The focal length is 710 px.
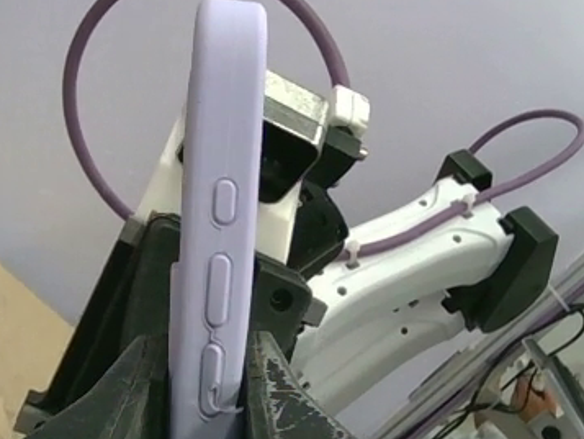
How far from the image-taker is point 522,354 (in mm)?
863

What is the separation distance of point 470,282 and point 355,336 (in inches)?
3.52

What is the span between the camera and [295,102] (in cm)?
23.6

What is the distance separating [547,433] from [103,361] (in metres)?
0.86

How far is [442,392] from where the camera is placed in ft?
2.89

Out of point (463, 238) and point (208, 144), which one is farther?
point (463, 238)

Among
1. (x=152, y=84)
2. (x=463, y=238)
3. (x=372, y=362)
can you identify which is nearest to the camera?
(x=463, y=238)

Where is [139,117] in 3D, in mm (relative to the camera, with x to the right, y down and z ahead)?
(-169, -112, 767)

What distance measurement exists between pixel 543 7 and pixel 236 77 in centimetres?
75.1

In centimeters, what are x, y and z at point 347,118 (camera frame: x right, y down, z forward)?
(1.9, -3.6, 25.2)

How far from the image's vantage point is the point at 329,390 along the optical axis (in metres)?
0.53

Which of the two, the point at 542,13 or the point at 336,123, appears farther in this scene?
the point at 542,13

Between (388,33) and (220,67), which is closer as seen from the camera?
(220,67)

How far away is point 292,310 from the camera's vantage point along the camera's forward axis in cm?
23.7

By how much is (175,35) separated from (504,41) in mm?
355

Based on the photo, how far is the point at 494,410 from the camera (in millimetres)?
931

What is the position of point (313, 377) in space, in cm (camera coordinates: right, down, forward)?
(1.5, 11.6, 51.7)

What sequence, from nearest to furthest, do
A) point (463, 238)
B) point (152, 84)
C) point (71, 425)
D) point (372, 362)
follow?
point (71, 425), point (463, 238), point (372, 362), point (152, 84)

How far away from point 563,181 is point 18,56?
0.62 m

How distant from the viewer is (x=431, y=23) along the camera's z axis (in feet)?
2.51

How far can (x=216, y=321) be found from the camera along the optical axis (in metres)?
0.10

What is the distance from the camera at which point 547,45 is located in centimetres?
78.2

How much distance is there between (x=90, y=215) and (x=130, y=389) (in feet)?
2.36
